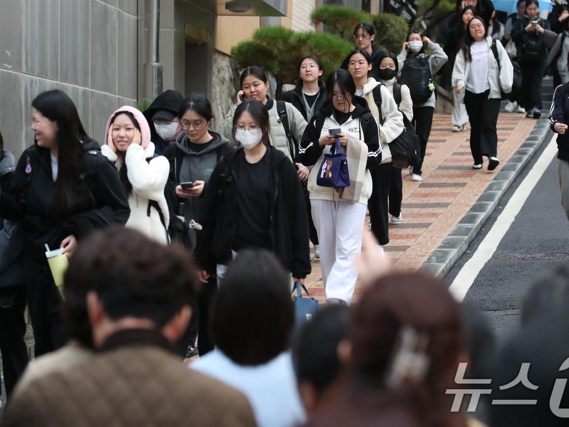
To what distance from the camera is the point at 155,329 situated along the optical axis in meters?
5.10

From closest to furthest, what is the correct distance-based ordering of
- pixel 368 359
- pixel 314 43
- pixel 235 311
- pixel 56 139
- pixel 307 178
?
1. pixel 368 359
2. pixel 235 311
3. pixel 56 139
4. pixel 307 178
5. pixel 314 43

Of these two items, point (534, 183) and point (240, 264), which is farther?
point (534, 183)

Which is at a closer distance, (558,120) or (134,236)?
(134,236)

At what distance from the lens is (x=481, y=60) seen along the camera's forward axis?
28.9 metres

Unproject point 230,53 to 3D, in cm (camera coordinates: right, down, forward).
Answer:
(-89, -265, 3391)

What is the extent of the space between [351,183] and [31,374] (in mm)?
9988

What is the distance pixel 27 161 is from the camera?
11.6m

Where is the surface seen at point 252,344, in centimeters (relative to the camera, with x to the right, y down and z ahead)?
(-10, 39, 608)

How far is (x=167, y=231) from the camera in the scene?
13077mm

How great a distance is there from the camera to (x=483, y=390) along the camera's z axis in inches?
266

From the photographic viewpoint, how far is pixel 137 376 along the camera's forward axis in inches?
191

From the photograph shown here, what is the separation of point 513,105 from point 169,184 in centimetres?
3174

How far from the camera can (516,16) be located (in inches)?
2016

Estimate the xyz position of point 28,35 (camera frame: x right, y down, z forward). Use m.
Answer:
(-2.54, -1.77, 20.32)

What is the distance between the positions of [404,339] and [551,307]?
2.09m

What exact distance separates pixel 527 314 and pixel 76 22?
17.3m

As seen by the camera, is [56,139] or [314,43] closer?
[56,139]

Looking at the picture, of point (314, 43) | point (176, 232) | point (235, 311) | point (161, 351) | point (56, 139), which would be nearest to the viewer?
point (161, 351)

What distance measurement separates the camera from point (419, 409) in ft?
13.8

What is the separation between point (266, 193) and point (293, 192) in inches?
6.9

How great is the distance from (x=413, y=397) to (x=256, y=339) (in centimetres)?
194

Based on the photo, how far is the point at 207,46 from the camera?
33949mm
